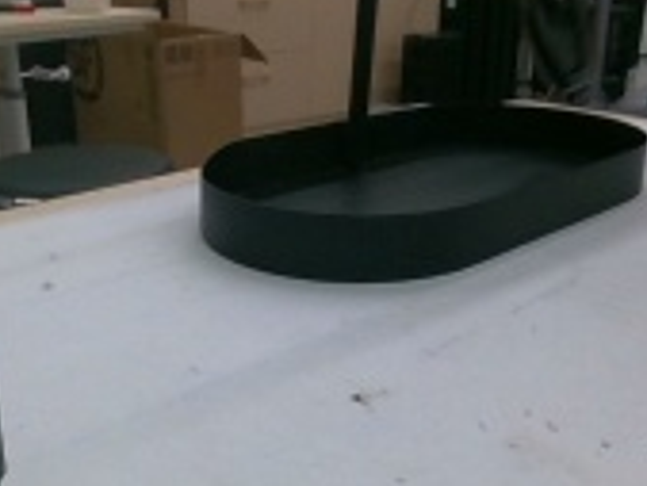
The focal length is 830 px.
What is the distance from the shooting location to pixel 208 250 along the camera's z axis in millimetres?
390

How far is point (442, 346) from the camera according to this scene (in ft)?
0.982

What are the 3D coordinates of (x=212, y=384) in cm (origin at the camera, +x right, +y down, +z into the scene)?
(-3.7, 4.7, 27.1)

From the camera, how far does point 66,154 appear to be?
1352 millimetres

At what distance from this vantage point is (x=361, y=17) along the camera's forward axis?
48.0cm

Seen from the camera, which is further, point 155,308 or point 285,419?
point 155,308

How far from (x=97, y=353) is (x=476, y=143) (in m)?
0.365

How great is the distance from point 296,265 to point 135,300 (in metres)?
0.069

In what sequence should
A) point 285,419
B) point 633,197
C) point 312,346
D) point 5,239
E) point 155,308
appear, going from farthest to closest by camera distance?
point 633,197, point 5,239, point 155,308, point 312,346, point 285,419

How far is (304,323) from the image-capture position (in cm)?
31.7

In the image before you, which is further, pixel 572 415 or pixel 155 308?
pixel 155 308

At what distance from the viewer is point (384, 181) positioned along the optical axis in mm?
498

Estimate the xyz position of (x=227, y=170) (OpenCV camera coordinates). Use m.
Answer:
(-0.051, -0.038, 0.446)

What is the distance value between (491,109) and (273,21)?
2.496 m

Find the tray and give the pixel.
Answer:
[415,197]

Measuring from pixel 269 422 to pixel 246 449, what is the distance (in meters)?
0.015

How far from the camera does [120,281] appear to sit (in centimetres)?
35.2

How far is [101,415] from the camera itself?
0.252 m
